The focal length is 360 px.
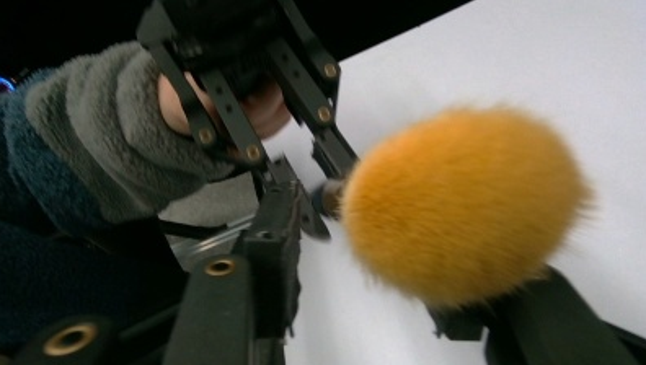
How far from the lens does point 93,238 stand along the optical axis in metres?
0.357

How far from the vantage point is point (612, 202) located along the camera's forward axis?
0.697 ft

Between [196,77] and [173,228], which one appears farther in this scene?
[173,228]

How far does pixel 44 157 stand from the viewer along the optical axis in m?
0.283

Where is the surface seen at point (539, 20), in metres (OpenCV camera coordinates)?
(0.231, -0.174, 0.379)

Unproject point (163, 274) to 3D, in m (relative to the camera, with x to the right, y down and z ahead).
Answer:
(-0.178, 0.103, 0.394)

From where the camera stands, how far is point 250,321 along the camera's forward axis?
0.057 metres

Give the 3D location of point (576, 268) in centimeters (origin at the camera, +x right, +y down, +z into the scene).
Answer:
(14.0, 4.7, 19.5)

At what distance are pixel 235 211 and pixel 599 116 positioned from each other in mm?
1203

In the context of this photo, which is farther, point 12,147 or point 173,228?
point 173,228

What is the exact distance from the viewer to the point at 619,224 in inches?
7.97

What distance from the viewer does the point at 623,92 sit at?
0.267 metres

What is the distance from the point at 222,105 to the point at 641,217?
9.34 inches

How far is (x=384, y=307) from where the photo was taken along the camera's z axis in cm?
22.4

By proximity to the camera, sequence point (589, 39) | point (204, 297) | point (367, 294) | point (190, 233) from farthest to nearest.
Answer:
point (190, 233) → point (589, 39) → point (367, 294) → point (204, 297)

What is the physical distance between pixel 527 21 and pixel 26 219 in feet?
1.762

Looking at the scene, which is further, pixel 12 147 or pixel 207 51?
pixel 12 147

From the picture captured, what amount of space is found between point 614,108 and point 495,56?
0.135 metres

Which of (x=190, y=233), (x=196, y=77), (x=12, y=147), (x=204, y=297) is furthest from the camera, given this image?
(x=190, y=233)

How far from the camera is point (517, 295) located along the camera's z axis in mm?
63

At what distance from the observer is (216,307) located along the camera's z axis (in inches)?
2.31

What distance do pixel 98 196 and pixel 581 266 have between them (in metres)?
0.353

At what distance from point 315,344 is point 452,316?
0.571 ft
